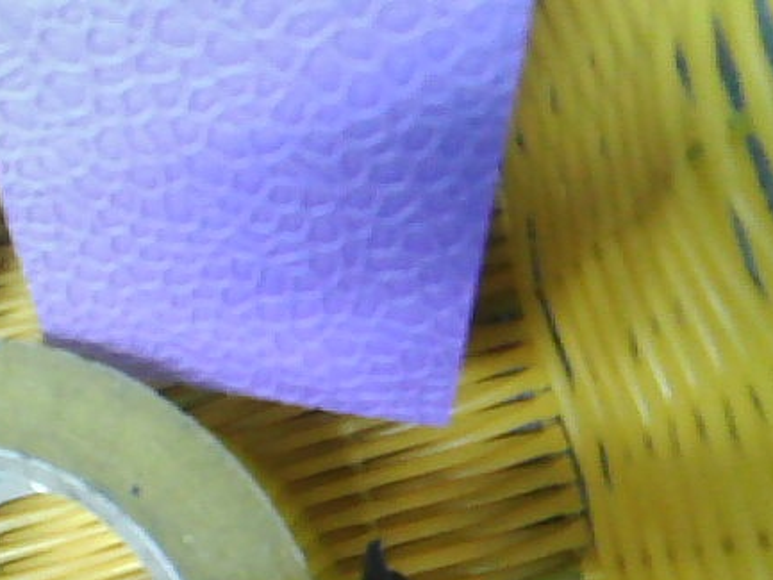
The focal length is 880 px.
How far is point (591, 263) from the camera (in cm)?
13.6
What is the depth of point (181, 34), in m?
0.088
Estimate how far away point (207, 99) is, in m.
0.091
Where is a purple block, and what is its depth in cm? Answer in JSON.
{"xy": [249, 186], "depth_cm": 9.5}
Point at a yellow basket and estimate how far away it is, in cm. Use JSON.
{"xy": [616, 525], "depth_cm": 14.0}
